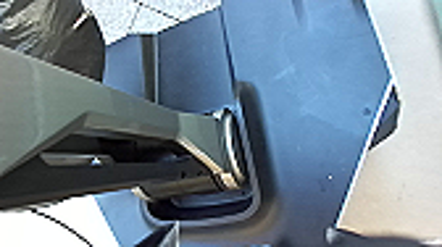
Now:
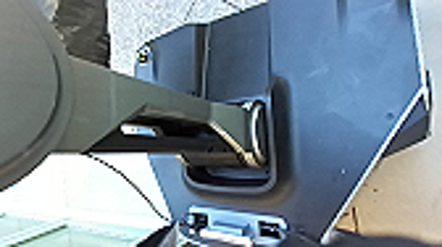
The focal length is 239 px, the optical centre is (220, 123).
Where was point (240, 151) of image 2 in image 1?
[218, 171]
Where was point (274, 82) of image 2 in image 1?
[241, 88]
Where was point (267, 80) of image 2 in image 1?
[230, 88]
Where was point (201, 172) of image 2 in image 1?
[166, 205]
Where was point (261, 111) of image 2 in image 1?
[232, 121]
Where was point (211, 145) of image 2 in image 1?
[182, 170]
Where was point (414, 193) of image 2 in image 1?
[382, 189]
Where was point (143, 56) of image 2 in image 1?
hidden
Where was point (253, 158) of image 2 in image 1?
[232, 178]
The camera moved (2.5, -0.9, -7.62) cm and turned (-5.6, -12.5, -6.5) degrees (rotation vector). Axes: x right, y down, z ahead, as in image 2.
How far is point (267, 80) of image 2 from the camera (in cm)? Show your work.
Same point in image 1: (230, 88)
Lens distortion: small
Without the rotation = (230, 88) rotated by (5.6, 12.5, 6.5) degrees = (290, 66)
Shift in x = 290 - 267 = 23 px
Pixels from centre = 290 - 220 = 70 px
Depth = (focal length * move right - pixels from centre * move ahead) / shift = (239 * 2.5 - 70 * (-7.62)) / 23 = (597.5 - (-533.4)) / 23 = 1130.9 / 23 = 49.2 cm
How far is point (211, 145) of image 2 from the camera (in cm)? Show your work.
Same point in image 1: (182, 170)
Lens distortion: small
Without the rotation = (182, 170) rotated by (5.6, 12.5, 6.5) degrees = (231, 144)
Shift in x = 231 - 211 = 20 px
Pixels from centre = 231 - 220 = 11 px
Depth = (focal length * move right - pixels from centre * move ahead) / shift = (239 * 2.5 - 11 * (-7.62)) / 20 = (597.5 - (-83.82)) / 20 = 681.32 / 20 = 34.1 cm
